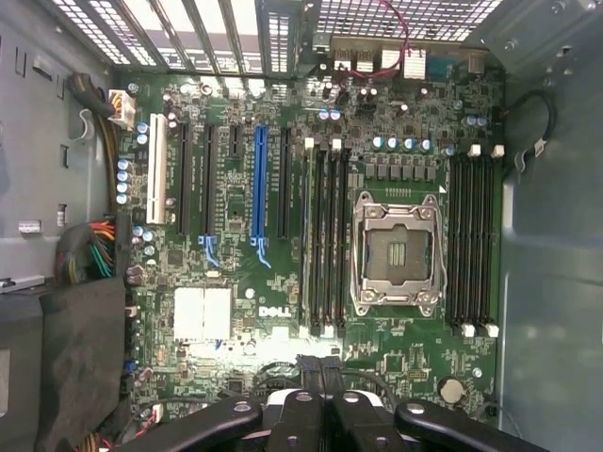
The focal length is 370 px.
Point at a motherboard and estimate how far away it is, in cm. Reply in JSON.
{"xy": [317, 217], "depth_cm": 31.0}
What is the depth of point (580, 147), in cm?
24.1
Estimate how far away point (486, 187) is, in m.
0.316
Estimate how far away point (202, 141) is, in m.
0.307
